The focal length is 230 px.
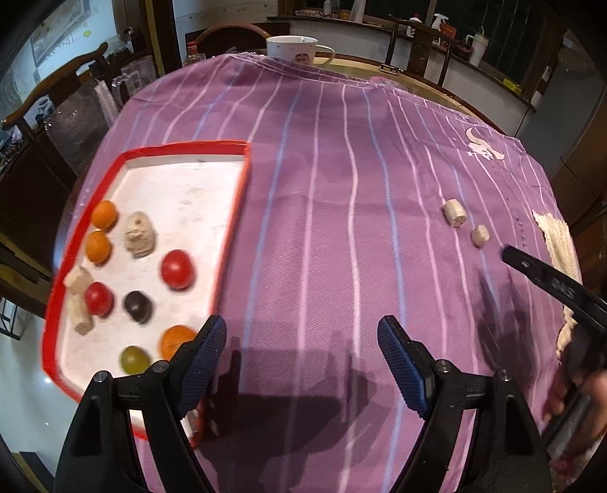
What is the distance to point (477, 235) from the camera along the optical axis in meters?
0.22

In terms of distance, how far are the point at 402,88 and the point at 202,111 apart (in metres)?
0.47

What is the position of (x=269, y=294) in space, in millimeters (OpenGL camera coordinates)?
(-27, -32, -188)

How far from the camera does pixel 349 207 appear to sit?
0.765 ft

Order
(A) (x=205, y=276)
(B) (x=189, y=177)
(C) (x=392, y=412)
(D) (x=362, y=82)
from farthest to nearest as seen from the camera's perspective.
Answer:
1. (D) (x=362, y=82)
2. (B) (x=189, y=177)
3. (A) (x=205, y=276)
4. (C) (x=392, y=412)

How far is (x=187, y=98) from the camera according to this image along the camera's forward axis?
0.29 metres

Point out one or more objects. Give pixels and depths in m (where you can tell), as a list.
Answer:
- dark plum (139, 304): 0.155 m
- white mug (294, 47)
- green fruit (134, 358): 0.133 m
- red-rimmed white tray (212, 202): 0.228 m

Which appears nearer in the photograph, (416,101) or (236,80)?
(236,80)

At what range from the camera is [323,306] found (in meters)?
0.19

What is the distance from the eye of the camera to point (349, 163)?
26.3 centimetres

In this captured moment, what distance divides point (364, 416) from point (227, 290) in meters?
0.15

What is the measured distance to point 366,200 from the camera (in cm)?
23.9

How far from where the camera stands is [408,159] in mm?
275

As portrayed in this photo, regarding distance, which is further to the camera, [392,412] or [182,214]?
[182,214]

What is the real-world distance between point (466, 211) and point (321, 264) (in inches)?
8.62

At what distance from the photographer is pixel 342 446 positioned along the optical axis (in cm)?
13.3

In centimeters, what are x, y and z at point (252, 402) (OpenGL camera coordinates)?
(-3.7, -11.1, -14.8)

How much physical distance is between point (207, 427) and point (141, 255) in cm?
17.1
